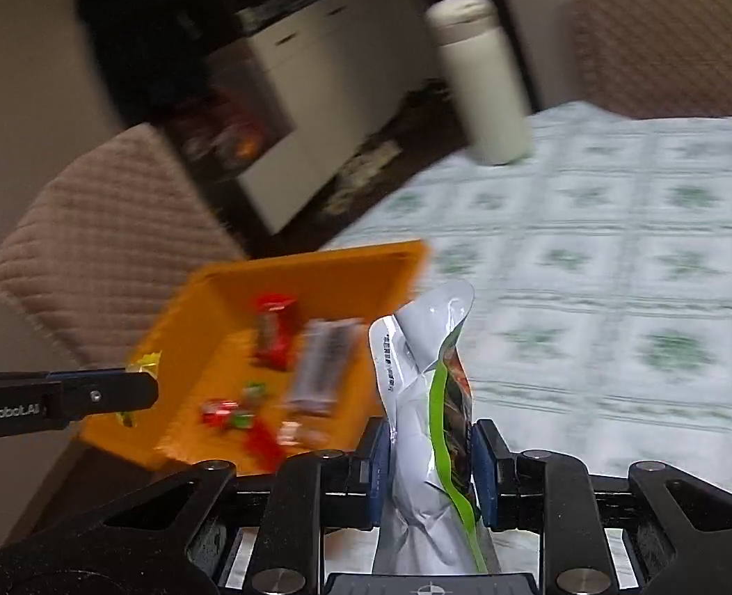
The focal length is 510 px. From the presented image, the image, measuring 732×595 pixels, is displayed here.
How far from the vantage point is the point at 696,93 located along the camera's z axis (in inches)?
34.44

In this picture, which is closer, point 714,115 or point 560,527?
point 560,527

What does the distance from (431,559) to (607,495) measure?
0.041 m

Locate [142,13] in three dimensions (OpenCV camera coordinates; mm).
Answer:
(-966, -1167, 1793)

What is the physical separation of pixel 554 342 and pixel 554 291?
51mm

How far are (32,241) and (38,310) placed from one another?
4.68 inches

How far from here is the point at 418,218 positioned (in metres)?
0.534

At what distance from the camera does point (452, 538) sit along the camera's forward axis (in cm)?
10.1

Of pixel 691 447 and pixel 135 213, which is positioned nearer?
pixel 691 447

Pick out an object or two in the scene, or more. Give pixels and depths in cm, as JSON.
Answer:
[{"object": "silver pouch", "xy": [424, 403], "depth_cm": 12.1}]

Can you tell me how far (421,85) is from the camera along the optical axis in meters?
2.982

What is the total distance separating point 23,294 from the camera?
74.9 cm

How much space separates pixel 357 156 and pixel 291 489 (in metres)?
2.599

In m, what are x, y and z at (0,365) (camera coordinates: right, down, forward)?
(-1.426, 0.249, 1.635)

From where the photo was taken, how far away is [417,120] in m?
2.779

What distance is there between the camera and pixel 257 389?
1.351 ft

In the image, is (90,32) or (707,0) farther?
(90,32)

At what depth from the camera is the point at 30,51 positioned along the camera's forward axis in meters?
1.582
